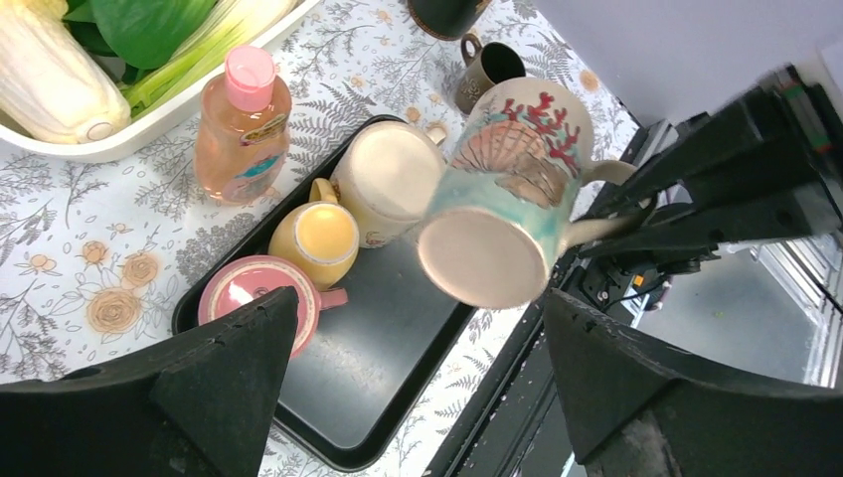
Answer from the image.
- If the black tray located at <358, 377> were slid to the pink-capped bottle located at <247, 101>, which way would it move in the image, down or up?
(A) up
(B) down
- A
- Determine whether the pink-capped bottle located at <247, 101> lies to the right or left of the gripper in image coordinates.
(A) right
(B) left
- B
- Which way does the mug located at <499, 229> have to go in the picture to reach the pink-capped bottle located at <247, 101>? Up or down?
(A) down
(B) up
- B
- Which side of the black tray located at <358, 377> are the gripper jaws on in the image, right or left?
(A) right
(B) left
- A
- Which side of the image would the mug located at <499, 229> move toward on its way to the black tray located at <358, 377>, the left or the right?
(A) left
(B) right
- A
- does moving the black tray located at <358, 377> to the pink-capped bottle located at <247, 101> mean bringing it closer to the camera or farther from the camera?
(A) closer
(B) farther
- A
